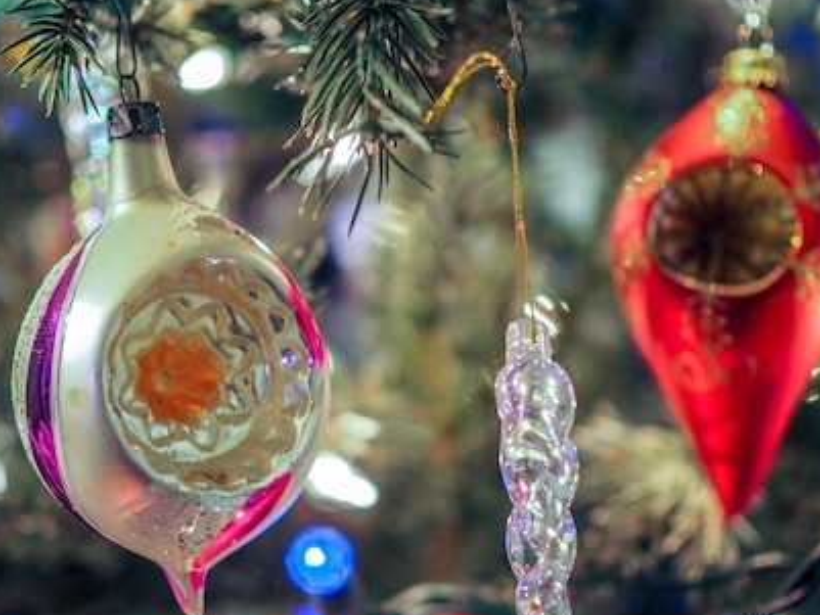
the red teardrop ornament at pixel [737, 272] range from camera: 0.48 m
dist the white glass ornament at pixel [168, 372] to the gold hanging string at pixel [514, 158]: 0.08 m
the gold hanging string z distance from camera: 0.38 m
